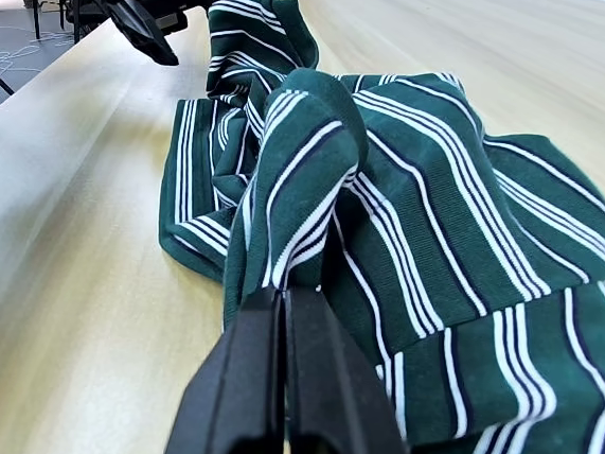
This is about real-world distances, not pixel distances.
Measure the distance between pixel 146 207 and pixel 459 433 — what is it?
0.622ft

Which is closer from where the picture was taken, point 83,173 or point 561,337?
point 561,337

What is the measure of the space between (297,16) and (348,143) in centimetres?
19.5

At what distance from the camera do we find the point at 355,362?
65 millimetres

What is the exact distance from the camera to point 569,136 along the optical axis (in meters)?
0.248

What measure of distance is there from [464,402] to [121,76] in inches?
16.20

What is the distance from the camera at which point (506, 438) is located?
0.100m

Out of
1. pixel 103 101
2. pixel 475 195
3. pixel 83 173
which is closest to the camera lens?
pixel 475 195

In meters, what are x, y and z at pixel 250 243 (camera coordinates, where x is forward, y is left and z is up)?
(0.108, 0.017, -0.006)

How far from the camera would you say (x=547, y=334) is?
4.75 inches

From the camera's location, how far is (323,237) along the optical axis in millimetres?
101

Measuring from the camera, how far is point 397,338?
0.121 metres

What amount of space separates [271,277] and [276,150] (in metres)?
0.042

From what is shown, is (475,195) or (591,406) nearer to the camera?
(591,406)

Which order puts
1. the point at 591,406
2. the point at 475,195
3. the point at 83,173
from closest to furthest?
the point at 591,406 → the point at 475,195 → the point at 83,173

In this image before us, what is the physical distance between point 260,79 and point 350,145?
0.165 metres

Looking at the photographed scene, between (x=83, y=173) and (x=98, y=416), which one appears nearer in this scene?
(x=98, y=416)

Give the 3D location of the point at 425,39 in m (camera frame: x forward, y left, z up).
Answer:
(0.421, -0.151, 0.229)

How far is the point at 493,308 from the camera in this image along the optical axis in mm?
124

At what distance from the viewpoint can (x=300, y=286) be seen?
0.310 feet

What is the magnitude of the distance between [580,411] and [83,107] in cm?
38.7

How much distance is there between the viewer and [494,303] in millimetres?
125

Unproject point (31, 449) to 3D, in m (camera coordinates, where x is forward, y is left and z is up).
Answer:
(0.101, 0.093, -0.076)
